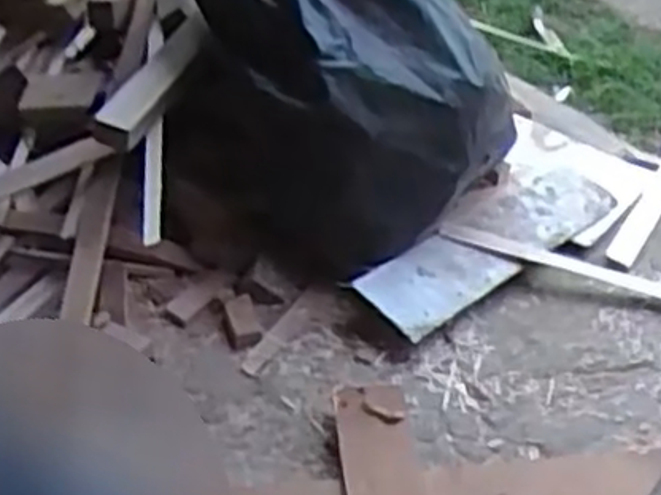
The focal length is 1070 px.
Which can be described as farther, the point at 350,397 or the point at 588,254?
the point at 588,254

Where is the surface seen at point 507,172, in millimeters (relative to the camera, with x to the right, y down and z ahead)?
(191, -82, 1143)

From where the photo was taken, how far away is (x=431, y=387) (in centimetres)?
93.1

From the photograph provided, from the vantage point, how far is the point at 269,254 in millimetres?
1011

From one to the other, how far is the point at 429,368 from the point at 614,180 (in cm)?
36.5

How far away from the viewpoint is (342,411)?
2.880 feet

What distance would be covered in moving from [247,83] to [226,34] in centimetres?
5.4

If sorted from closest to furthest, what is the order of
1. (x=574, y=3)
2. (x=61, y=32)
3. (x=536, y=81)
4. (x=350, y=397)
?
(x=350, y=397), (x=61, y=32), (x=536, y=81), (x=574, y=3)

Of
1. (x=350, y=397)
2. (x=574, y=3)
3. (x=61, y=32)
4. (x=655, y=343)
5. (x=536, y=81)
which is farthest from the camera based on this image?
(x=574, y=3)

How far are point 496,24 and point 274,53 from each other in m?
0.856

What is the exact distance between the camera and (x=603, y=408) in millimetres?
923

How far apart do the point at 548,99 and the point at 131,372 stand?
1.238m

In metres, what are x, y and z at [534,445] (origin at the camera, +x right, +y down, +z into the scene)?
(0.171, 0.166, 0.889)

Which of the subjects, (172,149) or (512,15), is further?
(512,15)

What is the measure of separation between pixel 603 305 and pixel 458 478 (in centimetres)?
26.6

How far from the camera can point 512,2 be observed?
1.769 m

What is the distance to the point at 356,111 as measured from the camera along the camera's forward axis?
934 mm

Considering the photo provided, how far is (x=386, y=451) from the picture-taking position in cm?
85.3

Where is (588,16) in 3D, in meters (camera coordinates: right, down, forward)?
(0.424, -0.380, 1.729)

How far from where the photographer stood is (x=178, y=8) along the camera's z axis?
3.599 feet

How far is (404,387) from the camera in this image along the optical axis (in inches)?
36.62

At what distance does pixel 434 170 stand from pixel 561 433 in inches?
10.15
